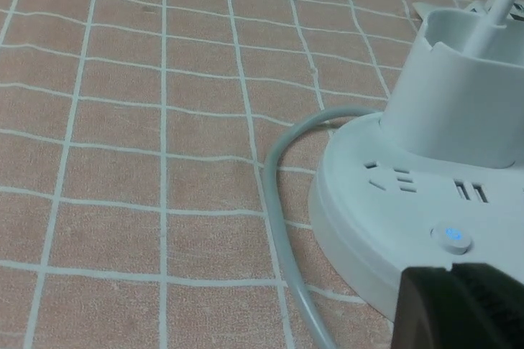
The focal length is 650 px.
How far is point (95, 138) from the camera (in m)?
0.351
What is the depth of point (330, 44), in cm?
47.9
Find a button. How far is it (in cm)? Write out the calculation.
Pixel: (449, 236)
Edge pixels: (439, 225), (466, 251)
Apparent size = √((466 − 439)² + (251 − 225)²) = 37 px
Real size ≈ 1.5 cm
Distance from the camera = focal length × real size / apparent size = 650 × 1.5 / 37 = 26.4 cm
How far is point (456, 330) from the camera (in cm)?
9.2
